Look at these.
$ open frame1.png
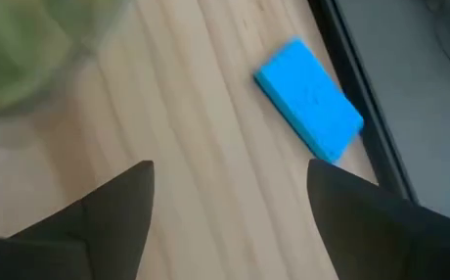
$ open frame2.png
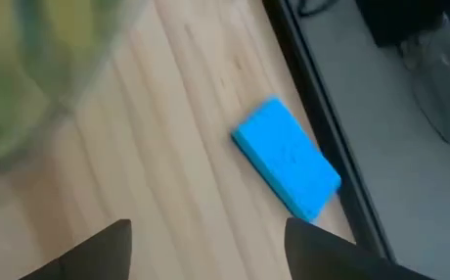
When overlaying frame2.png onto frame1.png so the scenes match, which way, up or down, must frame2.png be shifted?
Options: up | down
up
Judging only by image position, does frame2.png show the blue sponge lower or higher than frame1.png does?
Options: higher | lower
lower
